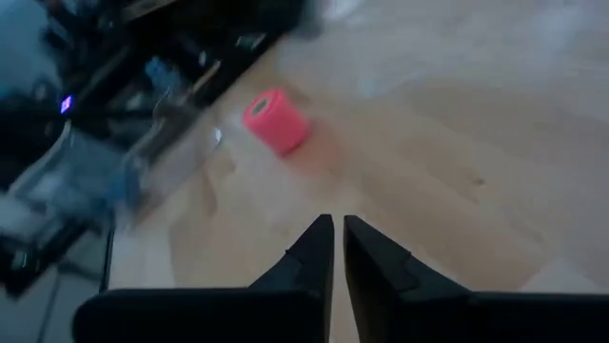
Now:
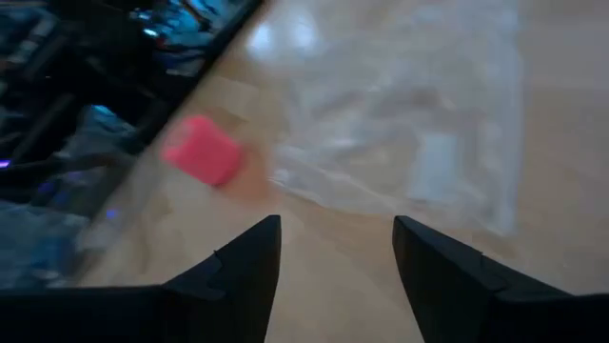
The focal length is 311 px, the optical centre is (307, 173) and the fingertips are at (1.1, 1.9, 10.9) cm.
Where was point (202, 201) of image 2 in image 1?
[267, 165]
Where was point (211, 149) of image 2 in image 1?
[288, 122]
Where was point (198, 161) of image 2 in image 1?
[276, 131]
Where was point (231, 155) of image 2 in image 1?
[301, 130]
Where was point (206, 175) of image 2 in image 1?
[278, 146]
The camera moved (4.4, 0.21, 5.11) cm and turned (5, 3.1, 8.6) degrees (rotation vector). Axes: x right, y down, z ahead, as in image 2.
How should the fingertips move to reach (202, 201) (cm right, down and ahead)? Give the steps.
In image 1: (267, 165)
Lens distortion: small
Corrected for the turn = (267, 165) rotated by (-5, -3.1, -8.6) degrees = (251, 200)
Parallax in x = 251 - 202 = 49 px
Pixels from centre = 251 - 307 = -56 px
Depth = (focal length * move right - pixels from centre * move ahead) / parallax = (311 * 4.4 - (-56) * 5.11) / 49 = (1368.4 - (-286.16)) / 49 = 1654.56 / 49 = 33.8 cm
Right of the camera = (x - centre x) * depth / focal length = (202 - 307) * 33.8 / 311 = -11.4 cm
Down from the camera = (y - centre y) * depth / focal length = (201 - 173) * 33.8 / 311 = 3.0 cm
Offset = (right, down, depth) - fingertips = (-11.4, 3.0, 33.8) - (1.1, 1.9, 10.9) = (-12.5, 1.1, 22.9) cm
Between the fingers? no
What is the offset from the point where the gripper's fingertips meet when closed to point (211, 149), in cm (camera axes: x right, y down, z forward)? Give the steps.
In image 1: (288, 122)
Lens distortion: small
Corrected for the turn = (288, 122) rotated by (-5, -3.1, -8.6) degrees = (266, 154)
Parallax in x = 266 - 211 = 55 px
Pixels from centre = 266 - 307 = -41 px
Depth = (focal length * move right - pixels from centre * move ahead) / parallax = (311 * 4.4 - (-41) * 5.11) / 55 = (1368.4 - (-209.51)) / 55 = 1577.91 / 55 = 28.7 cm
Right of the camera = (x - centre x) * depth / focal length = (211 - 307) * 28.7 / 311 = -8.9 cm
Down from the camera = (y - centre y) * depth / focal length = (149 - 173) * 28.7 / 311 = -2.2 cm
Offset = (right, down, depth) - fingertips = (-8.9, -2.2, 28.7) - (1.1, 1.9, 10.9) = (-10.0, -4.1, 17.8) cm
Between the fingers? no
